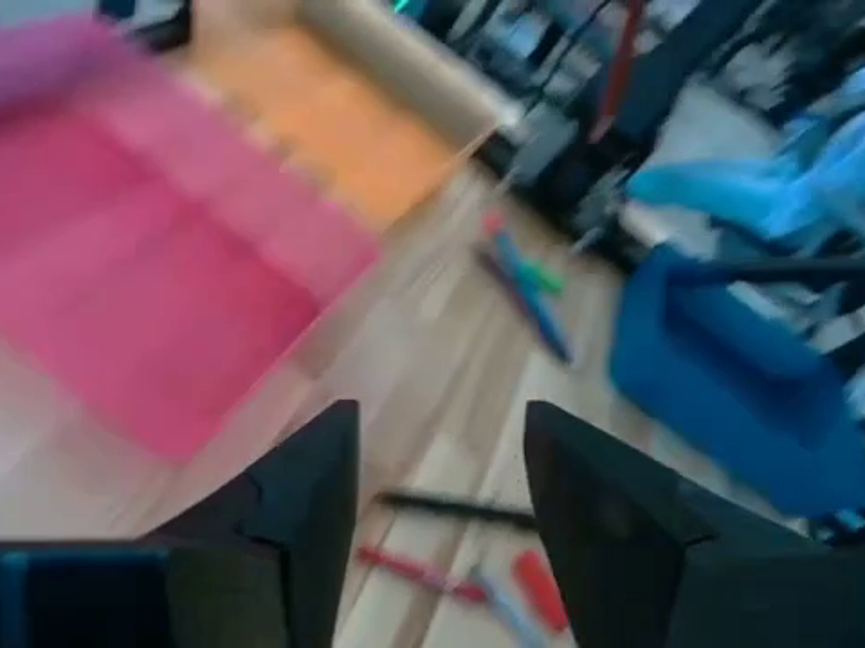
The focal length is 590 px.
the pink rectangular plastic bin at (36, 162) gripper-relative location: 242 mm left / 29 mm up / 286 mm forward
